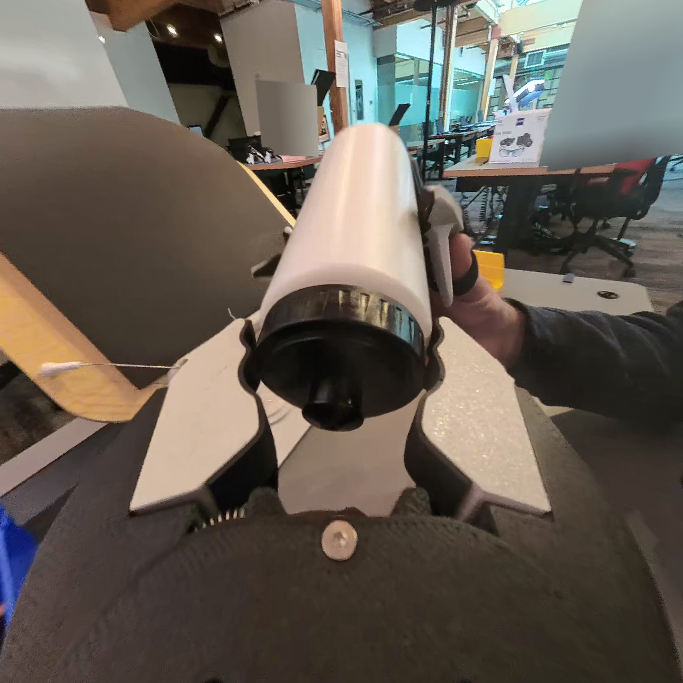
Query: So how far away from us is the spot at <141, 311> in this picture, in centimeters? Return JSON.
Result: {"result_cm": 25.7}
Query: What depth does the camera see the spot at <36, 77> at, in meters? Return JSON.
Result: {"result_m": 2.899}
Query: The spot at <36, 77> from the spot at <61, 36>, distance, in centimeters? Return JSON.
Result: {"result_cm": 53.3}
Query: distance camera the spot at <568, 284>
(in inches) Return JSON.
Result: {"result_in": 25.1}
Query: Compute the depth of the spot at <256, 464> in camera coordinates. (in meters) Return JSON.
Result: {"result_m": 0.071}
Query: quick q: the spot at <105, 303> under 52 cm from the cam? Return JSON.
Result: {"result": true}
